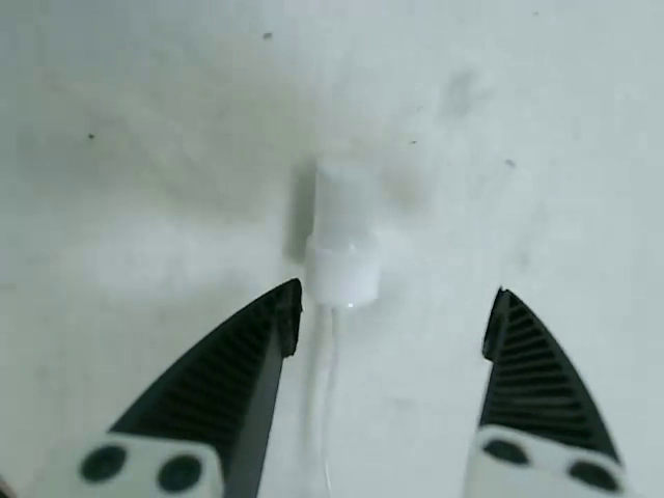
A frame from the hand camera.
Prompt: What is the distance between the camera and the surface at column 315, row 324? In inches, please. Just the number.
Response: 6.5

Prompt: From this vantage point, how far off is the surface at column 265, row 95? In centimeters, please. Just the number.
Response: 13.7

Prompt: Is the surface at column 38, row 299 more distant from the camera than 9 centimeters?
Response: yes

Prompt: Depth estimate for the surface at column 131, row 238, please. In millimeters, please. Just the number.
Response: 148

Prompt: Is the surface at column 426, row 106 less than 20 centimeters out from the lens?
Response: yes

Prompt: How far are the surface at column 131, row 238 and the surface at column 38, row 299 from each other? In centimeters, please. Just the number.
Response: 3.9

